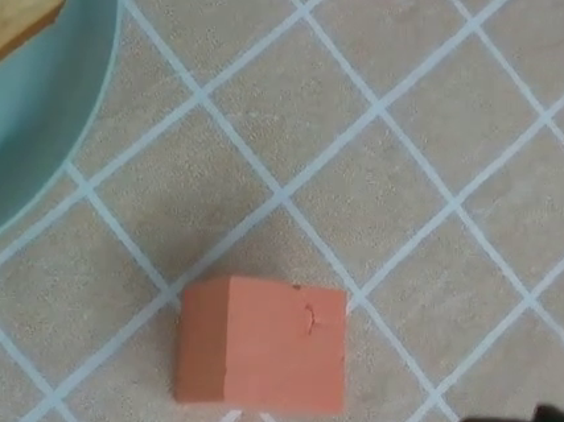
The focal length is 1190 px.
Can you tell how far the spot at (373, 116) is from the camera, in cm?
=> The depth is 39.2 cm.
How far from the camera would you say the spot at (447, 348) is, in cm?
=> 38.8 cm.
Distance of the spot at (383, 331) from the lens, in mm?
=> I'd estimate 379 mm.
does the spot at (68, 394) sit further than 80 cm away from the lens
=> No
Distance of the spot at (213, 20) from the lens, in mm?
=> The camera is 373 mm from the spot at (213, 20).
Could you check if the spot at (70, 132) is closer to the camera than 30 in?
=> Yes
